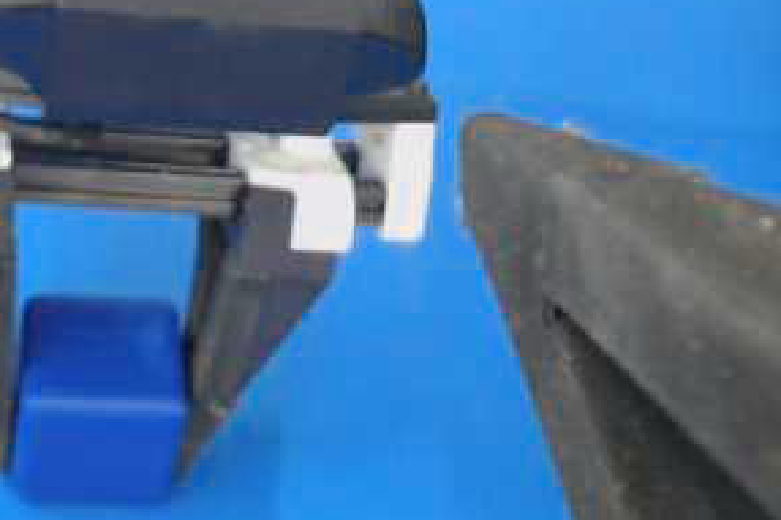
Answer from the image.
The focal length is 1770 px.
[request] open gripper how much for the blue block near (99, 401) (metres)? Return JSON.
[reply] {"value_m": 0.040}
